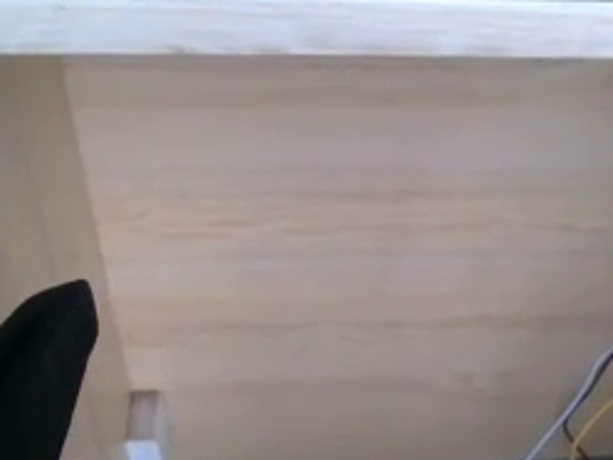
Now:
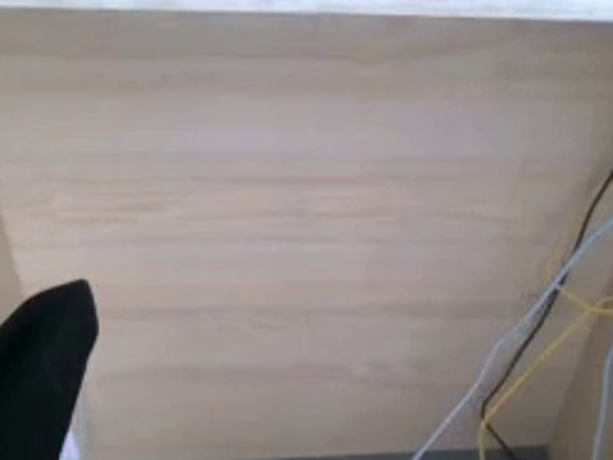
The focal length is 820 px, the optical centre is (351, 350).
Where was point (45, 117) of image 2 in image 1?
[156, 136]
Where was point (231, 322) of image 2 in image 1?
[322, 338]
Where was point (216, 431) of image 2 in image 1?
[298, 445]
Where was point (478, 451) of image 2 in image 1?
out of view
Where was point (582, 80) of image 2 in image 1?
out of view
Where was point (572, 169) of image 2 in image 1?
out of view
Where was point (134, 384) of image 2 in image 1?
[221, 400]
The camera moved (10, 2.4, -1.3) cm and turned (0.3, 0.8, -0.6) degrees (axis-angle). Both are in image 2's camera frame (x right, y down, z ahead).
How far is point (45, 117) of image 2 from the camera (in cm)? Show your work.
In image 1: (156, 136)
Lens distortion: small
Without the rotation = (156, 136) rotated by (-0.3, -0.8, 0.6) degrees = (146, 138)
Disparity in x = 146 − 45 = 101 px
Pixels from centre = 146 − 351 = -205 px
Depth = (focal length × move right − pixels from centre × move ahead) ÷ disparity = (820 × 10 − (-205) × (-1.3)) ÷ 101 = (8200 − 266.5) ÷ 101 = 7933.5 ÷ 101 = 78.5 cm
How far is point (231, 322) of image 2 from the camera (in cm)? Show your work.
In image 1: (322, 338)
Lens distortion: small
Without the rotation = (322, 338) rotated by (-0.3, -0.8, 0.6) degrees = (311, 342)
Disparity in x = 311 − 231 = 80 px
Pixels from centre = 311 − 351 = -40 px
Depth = (focal length × move right − pixels from centre × move ahead) ÷ disparity = (820 × 10 − (-40) × (-1.3)) ÷ 80 = (8200 − 52) ÷ 80 = 8148 ÷ 80 = 101.8 cm
